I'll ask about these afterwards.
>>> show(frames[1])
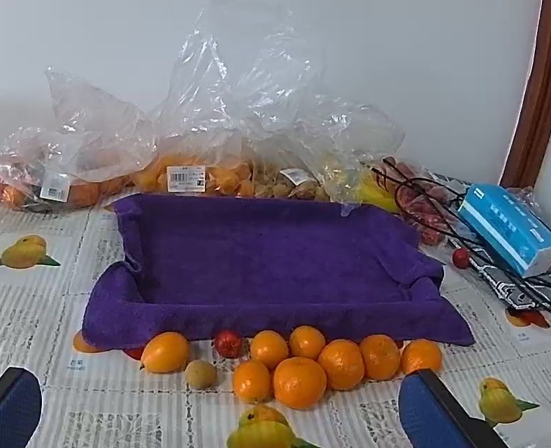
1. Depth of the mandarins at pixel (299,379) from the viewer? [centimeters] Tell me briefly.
Estimated at 32.1 centimetres.
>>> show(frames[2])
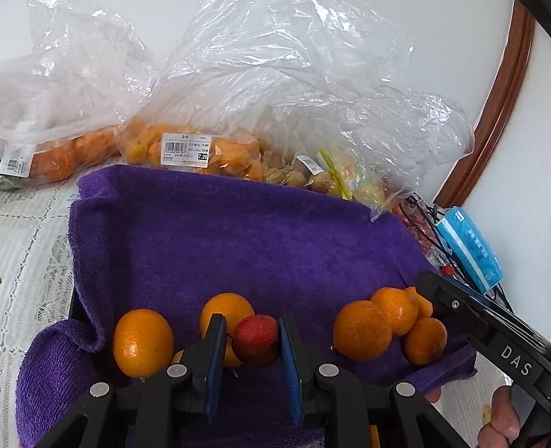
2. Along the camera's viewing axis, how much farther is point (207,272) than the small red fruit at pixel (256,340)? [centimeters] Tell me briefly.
That's about 7.8 centimetres.
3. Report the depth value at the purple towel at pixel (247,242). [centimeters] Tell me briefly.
22.1 centimetres.
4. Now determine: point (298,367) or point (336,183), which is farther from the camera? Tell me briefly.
Point (336,183) is farther.
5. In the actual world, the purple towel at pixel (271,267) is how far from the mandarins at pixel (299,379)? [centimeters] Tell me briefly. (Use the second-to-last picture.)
They're about 18.6 centimetres apart.
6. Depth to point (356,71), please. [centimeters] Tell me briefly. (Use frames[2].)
Approximately 12.6 centimetres.
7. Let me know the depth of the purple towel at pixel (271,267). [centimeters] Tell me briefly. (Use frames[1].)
I'd estimate 49.1 centimetres.
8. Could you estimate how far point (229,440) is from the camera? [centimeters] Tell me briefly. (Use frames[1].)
I'd say 29.7 centimetres.
